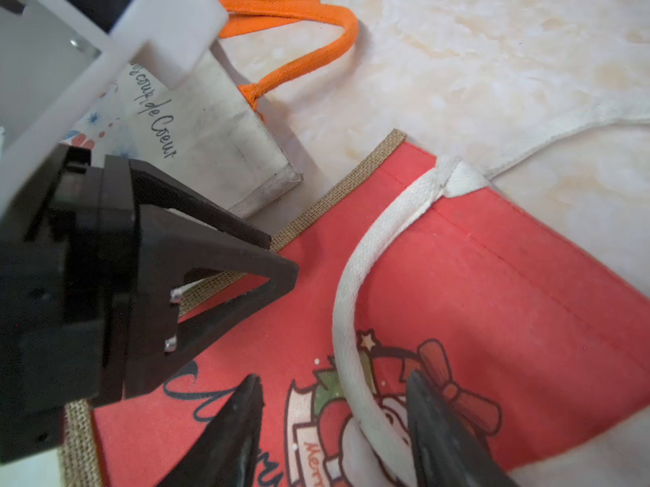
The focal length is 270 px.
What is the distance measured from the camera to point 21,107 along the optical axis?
71 millimetres

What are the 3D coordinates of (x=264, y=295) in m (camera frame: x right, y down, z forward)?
(-0.032, 0.025, 0.144)

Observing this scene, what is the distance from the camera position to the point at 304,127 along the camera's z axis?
240mm

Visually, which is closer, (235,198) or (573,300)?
(573,300)

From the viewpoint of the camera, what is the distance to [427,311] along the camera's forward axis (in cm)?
15.1

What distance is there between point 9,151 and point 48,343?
0.048 meters

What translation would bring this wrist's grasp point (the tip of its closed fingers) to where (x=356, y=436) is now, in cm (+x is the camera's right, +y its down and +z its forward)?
(1.2, 4.0, 3.9)

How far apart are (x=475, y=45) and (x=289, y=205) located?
223mm

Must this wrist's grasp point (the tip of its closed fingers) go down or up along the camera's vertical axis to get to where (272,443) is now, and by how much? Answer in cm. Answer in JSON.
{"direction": "down", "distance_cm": 4.6}

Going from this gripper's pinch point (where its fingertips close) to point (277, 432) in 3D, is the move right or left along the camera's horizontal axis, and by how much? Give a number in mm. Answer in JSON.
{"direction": "left", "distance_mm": 28}

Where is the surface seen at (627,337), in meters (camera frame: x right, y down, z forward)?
(0.143, 0.041, 0.127)

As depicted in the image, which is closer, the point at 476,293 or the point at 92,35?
the point at 92,35

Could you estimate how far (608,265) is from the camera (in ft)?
0.514

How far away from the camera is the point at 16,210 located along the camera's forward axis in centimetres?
7.9

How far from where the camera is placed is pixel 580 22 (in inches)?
9.18

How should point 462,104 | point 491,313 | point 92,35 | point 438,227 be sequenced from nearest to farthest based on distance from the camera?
point 92,35 → point 491,313 → point 438,227 → point 462,104

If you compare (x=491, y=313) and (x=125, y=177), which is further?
(x=491, y=313)

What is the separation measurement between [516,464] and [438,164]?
14.8 centimetres

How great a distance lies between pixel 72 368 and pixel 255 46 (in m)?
0.319

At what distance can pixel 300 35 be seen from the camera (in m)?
0.293

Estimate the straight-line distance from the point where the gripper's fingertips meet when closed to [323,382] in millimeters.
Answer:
56

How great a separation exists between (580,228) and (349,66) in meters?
0.225

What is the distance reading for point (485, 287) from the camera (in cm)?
14.8

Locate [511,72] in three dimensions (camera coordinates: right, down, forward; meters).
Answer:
(0.159, -0.136, 0.224)

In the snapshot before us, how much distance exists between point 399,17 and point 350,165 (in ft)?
0.602

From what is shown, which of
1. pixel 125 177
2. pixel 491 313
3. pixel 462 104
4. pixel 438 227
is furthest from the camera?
pixel 462 104

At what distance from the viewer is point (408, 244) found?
166 millimetres
